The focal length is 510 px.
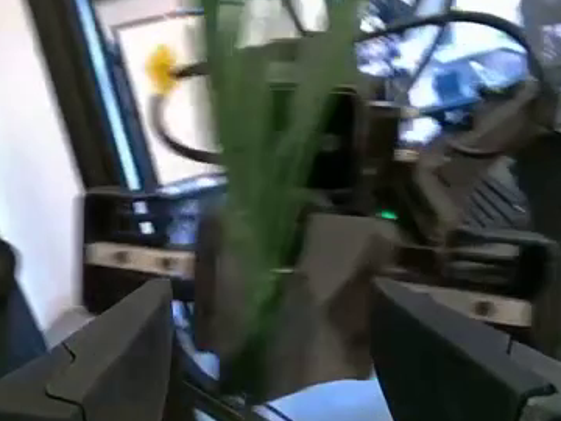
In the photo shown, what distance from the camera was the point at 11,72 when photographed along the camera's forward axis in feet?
9.767

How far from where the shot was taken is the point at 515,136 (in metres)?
0.405

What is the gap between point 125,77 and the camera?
2742 mm

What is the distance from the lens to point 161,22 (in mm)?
2632

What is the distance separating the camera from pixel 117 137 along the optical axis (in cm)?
44.1

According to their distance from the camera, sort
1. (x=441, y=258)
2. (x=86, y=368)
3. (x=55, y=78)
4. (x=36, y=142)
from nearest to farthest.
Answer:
(x=86, y=368)
(x=441, y=258)
(x=55, y=78)
(x=36, y=142)

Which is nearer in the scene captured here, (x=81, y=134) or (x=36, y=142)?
(x=81, y=134)

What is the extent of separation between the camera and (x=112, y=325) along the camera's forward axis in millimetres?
78

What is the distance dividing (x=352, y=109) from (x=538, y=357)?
14.4 cm

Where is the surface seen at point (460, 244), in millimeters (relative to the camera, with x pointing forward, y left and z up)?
(202, -69, -13)

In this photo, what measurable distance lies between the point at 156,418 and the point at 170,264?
12.4cm

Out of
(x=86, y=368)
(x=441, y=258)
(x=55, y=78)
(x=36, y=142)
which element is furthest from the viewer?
(x=36, y=142)

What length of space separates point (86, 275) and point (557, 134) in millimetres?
380

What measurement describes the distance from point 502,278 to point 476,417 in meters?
0.140

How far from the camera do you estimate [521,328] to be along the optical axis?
19.2cm

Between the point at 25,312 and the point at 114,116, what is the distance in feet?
8.333

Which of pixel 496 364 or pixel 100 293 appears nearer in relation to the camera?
pixel 496 364

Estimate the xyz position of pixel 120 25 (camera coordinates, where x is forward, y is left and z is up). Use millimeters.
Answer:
(2626, 854, 986)

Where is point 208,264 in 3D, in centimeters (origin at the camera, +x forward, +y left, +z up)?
(17.7, 2.6, -1.9)

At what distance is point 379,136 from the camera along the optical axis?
21.2cm

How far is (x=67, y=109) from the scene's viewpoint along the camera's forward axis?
1.356ft

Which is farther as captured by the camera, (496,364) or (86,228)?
(86,228)

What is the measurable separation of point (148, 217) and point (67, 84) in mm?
252
